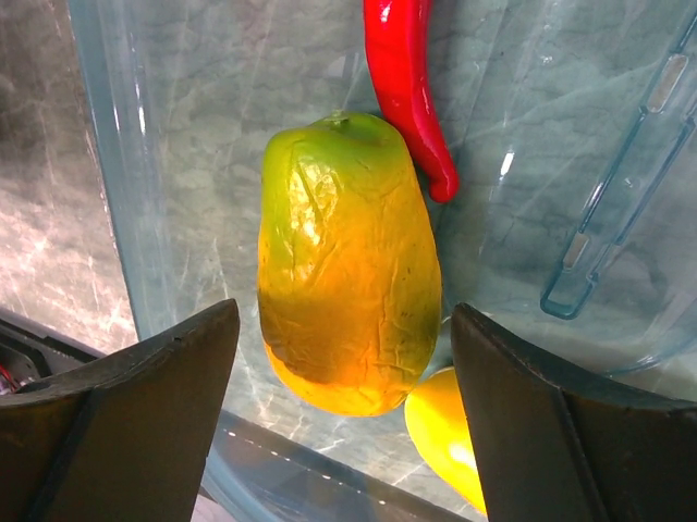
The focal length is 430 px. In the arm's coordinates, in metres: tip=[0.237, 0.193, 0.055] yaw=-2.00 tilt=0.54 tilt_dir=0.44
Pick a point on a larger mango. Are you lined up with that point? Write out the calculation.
Larger mango: pixel (350, 280)
Spot straight below the gripper: (341, 311)
Offset right in the image: about 0.012 m
Offset up in the image: about 0.026 m
Image right, in the arm's axes = (cos(yaw), sin(yaw)) = (cos(-2.00), sin(-2.00)) = (-0.416, -0.909)
Image up, in the arm's axes = (-sin(yaw), cos(yaw)) = (0.909, -0.416)
Move = offset right * image right + offset up * image up = 0.012 * (-0.416, -0.909) + 0.026 * (0.909, -0.416) = (0.019, -0.022) m
Target = tip + move = (0.237, 0.193) + (0.019, -0.022) = (0.256, 0.171) m
Length of the move = sqrt(0.019^2 + (-0.022)^2) = 0.029 m
Lined up (within 0.02 m)? 0.029 >= 0.02, so no
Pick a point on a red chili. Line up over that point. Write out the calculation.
Red chili: pixel (395, 22)
Spot straight below the gripper: (341, 311)
Offset right in the image: about 0.010 m
Offset up in the image: about 0.088 m
Image right, in the arm's axes = (cos(yaw), sin(yaw)) = (cos(-2.00), sin(-2.00)) = (-0.416, -0.909)
Image up, in the arm's axes = (-sin(yaw), cos(yaw)) = (0.909, -0.416)
Move = offset right * image right + offset up * image up = 0.010 * (-0.416, -0.909) + 0.088 * (0.909, -0.416) = (0.076, -0.046) m
Target = tip + move = (0.237, 0.193) + (0.076, -0.046) = (0.313, 0.147) m
Length of the move = sqrt(0.076^2 + (-0.046)^2) = 0.089 m
Lined up to begin with (within 0.02 m)? 0.089 >= 0.02, so no
